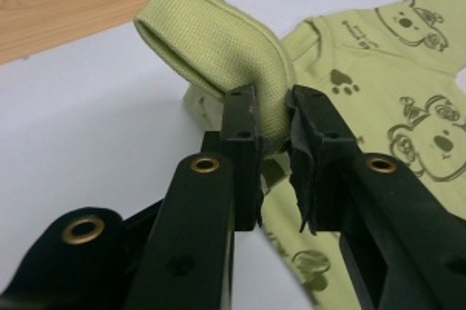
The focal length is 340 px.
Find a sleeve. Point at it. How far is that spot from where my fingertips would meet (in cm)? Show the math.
Where the fingertips would meet: at (279, 134), depth ≈ 11.2 cm
Sleeve: at (221, 39), depth ≈ 10.5 cm
Ahead = object depth - fingertip depth = 10.5 - 11.2 = -0.7 cm
Right of the fingertips ≈ -1.9 cm
Down from the fingertips ≈ -3.0 cm
Total distance = √(ahead² + right² + down²) = √((-0.7)² + (-1.9)² + (-3.0)²) = 3.6 cm
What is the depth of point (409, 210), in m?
0.064
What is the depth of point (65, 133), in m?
0.236
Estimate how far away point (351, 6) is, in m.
0.355
